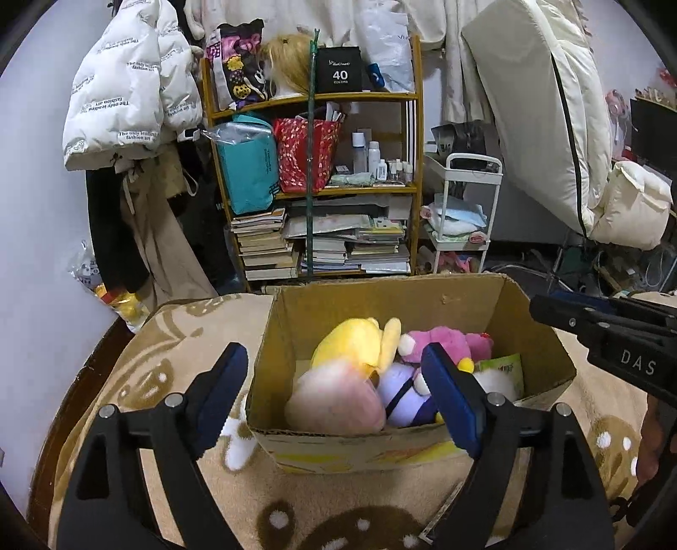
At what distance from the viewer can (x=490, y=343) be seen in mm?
235

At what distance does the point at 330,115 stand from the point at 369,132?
0.215 metres

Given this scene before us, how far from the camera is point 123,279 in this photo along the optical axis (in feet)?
2.291

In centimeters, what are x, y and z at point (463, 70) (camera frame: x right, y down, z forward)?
(49.8, -78.8, 67.7)

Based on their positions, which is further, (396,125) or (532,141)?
(396,125)

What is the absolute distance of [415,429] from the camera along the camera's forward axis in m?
0.122

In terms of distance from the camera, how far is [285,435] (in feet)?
0.398

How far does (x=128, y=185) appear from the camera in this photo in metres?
0.610

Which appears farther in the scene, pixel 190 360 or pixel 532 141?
pixel 532 141

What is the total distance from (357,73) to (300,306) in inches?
30.44

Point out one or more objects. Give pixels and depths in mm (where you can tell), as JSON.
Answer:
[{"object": "purple-white doll", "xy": [402, 400], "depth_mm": 201}, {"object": "crowded shelf", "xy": [327, 182], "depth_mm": 864}, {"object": "yellow plush", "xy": [353, 343], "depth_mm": 218}, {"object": "magenta plush", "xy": [444, 343]}, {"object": "cardboard box", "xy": [538, 339], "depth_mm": 183}, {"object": "pink swirl cushion", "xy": [334, 404], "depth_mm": 168}]

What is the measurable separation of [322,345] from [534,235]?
1.483 meters

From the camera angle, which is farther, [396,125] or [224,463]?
[396,125]

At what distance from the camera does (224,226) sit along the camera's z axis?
0.916m

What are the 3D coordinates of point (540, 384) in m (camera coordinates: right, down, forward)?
(0.190, 0.101, 0.168)

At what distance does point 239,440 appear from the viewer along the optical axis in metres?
0.211

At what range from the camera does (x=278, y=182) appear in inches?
32.70

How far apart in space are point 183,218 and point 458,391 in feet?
3.447
